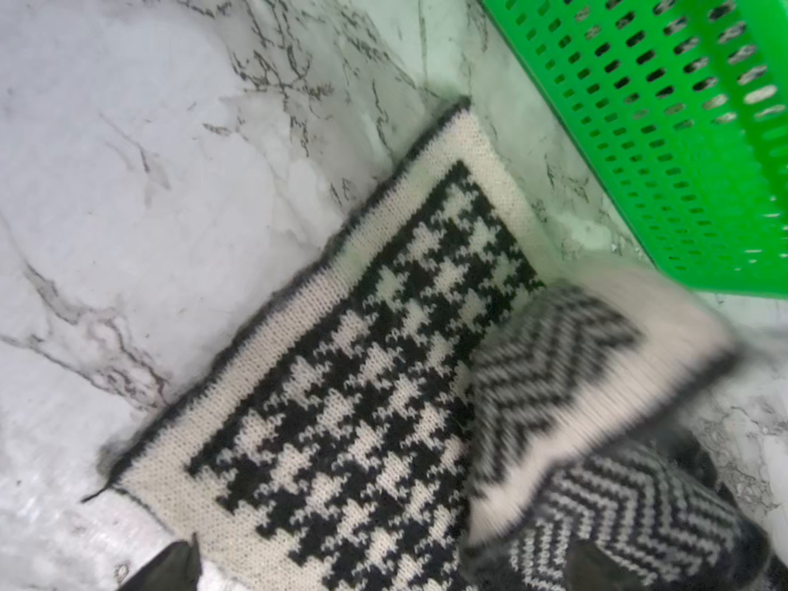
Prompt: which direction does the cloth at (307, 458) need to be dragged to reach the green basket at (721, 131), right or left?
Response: Right.

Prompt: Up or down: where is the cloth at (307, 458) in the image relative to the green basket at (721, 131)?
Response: Down.

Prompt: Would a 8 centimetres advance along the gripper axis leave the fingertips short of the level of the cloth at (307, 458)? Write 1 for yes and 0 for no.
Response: 0

